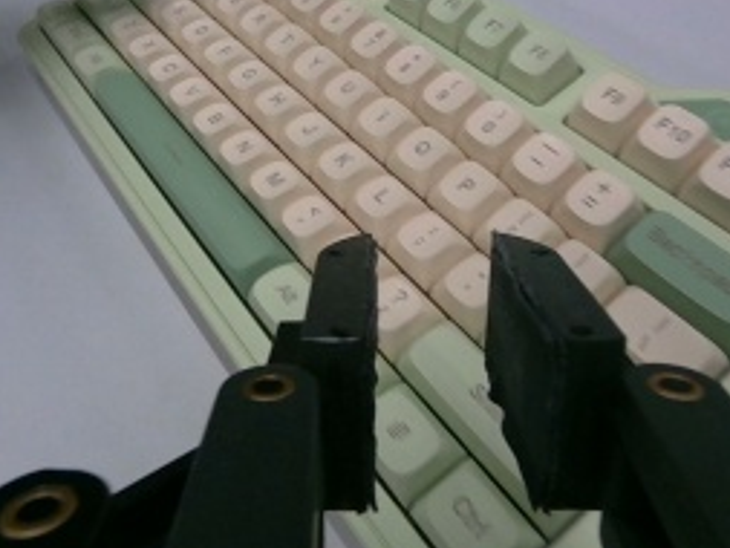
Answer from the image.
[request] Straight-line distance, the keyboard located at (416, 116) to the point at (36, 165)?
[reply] 16.3 cm.
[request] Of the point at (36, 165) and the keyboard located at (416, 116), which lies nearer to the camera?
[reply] The keyboard located at (416, 116).
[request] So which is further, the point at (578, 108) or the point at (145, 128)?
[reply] The point at (145, 128).
